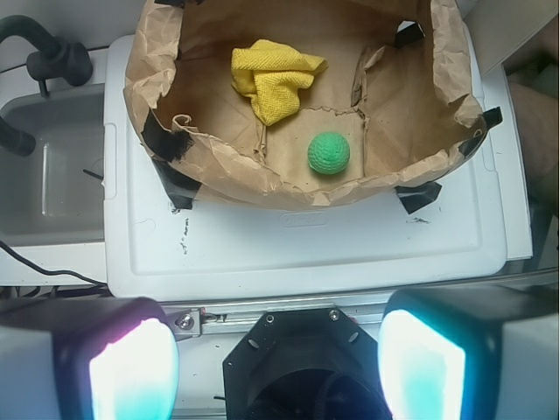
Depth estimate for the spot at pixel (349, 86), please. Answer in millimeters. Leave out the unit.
296
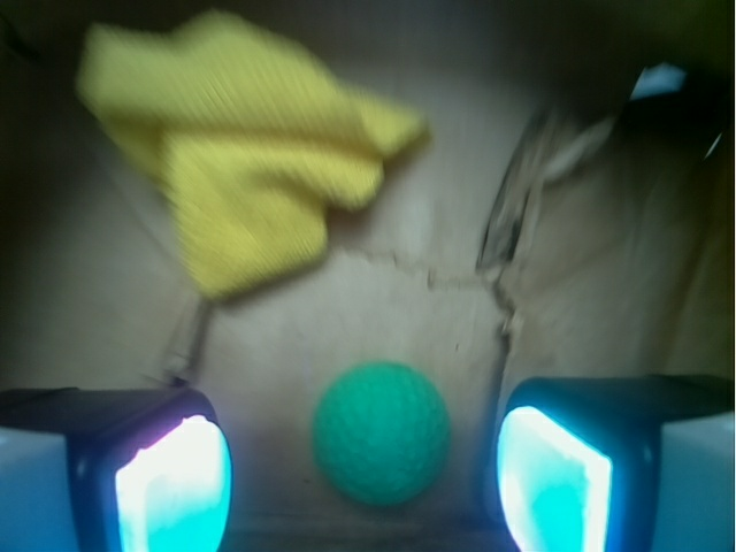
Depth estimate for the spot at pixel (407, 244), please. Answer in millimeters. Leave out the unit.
135
